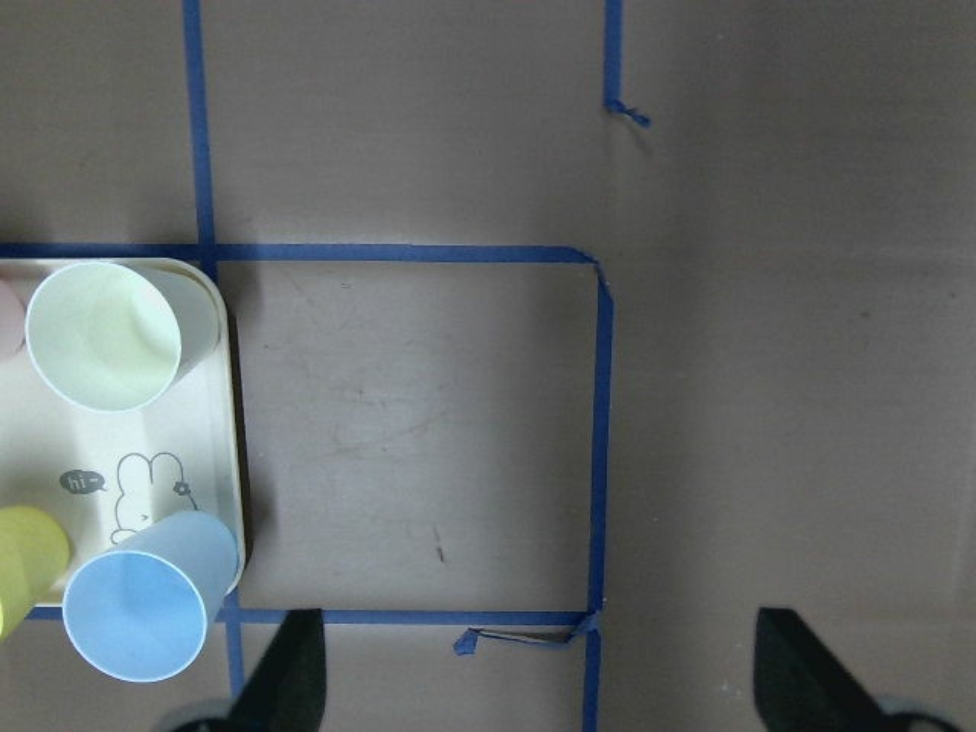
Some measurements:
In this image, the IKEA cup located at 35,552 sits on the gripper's left.
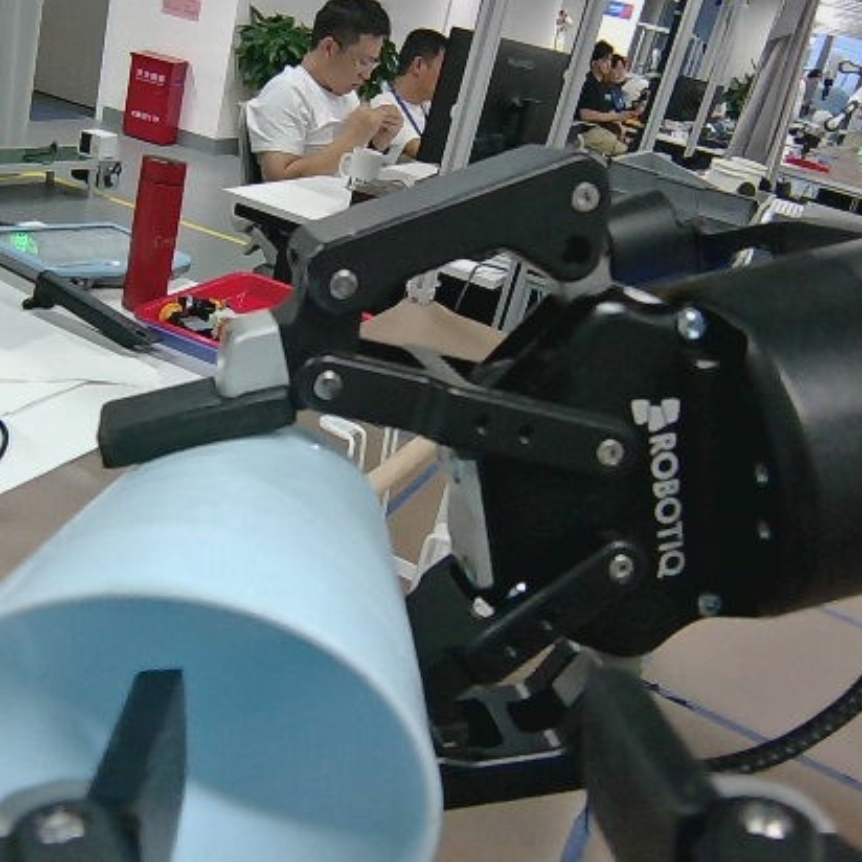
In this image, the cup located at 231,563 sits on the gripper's left.
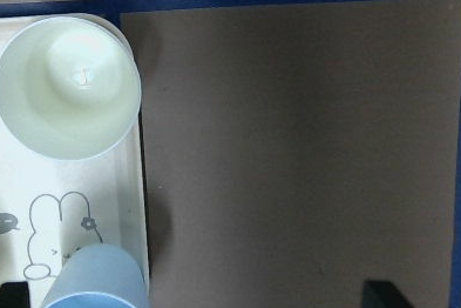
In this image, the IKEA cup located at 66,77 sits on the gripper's left.
